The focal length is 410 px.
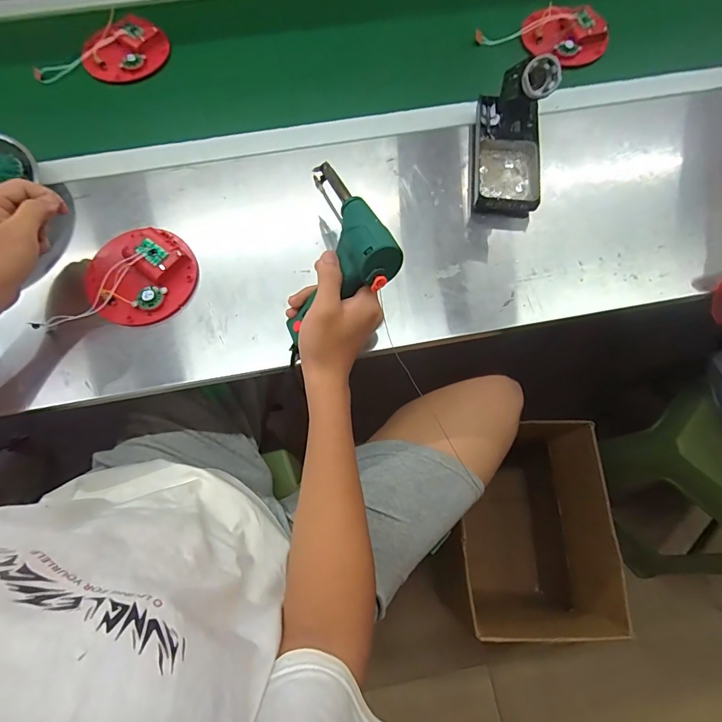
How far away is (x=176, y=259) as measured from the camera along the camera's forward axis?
0.468 meters

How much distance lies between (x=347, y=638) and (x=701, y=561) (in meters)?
0.910

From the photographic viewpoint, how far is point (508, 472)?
1162 millimetres

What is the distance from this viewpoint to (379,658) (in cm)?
99.4

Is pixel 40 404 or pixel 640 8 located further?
pixel 640 8

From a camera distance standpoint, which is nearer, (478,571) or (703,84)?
(703,84)

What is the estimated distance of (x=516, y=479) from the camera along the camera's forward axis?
3.723ft

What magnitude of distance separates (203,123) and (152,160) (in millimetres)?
241

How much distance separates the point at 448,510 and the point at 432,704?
2.420 ft

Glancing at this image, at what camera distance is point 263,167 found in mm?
539

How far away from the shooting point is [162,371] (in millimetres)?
440

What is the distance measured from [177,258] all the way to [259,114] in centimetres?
41.6

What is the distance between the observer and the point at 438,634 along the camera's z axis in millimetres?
992

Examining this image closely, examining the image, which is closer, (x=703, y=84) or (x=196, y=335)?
(x=196, y=335)

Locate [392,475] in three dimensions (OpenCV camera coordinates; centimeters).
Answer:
(4.0, 14.3, 51.0)

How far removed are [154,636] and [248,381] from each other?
376 mm

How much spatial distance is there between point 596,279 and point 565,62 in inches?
14.69

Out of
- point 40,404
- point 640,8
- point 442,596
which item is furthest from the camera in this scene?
point 442,596

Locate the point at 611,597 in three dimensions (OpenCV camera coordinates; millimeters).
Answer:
(447, 422, 727)

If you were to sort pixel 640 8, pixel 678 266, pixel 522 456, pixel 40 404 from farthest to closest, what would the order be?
pixel 522 456 → pixel 640 8 → pixel 678 266 → pixel 40 404

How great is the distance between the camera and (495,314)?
475mm

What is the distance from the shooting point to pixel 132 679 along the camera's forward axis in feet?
0.651

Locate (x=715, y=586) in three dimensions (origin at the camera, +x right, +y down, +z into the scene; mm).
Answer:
(983, 627, 1134)
